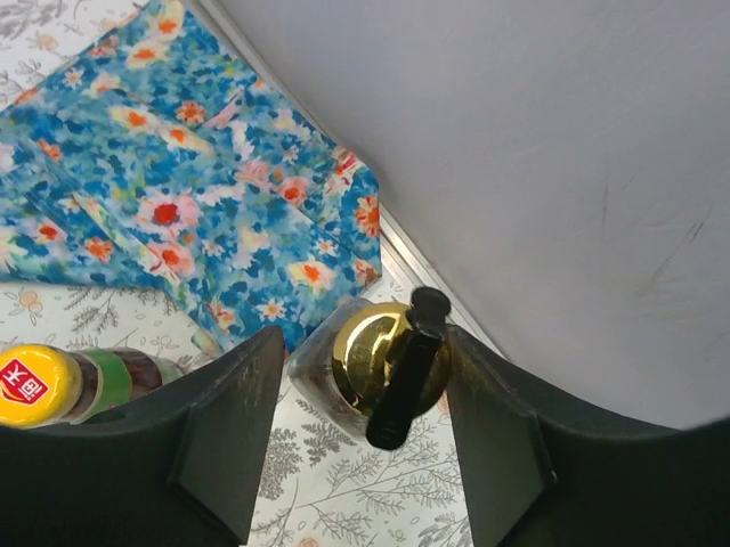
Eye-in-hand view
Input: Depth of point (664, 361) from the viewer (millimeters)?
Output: 272 mm
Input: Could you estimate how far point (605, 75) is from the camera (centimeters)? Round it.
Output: 20 cm
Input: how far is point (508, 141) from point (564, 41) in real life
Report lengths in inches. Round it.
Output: 3 in
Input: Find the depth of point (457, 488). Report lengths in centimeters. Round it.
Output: 37 cm
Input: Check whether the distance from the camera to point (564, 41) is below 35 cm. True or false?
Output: True
